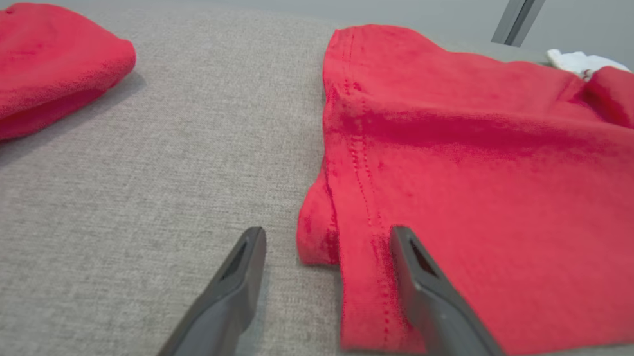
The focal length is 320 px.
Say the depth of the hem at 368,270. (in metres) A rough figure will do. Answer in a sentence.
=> Along the camera's viewing axis, the hem at 368,270 is 0.10 metres out.
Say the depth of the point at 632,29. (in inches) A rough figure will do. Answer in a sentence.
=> The point at 632,29 is at a depth of 21 inches.
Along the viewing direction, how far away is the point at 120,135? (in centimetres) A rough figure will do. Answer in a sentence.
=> The point at 120,135 has a depth from the camera of 16 centimetres.
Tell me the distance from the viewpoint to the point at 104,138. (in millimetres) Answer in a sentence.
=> Seen from the camera, the point at 104,138 lies at a depth of 158 millimetres.
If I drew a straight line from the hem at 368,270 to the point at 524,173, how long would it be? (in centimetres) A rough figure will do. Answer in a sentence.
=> The Euclidean distance from the hem at 368,270 to the point at 524,173 measures 9 centimetres.
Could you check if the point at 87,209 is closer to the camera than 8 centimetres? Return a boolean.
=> false
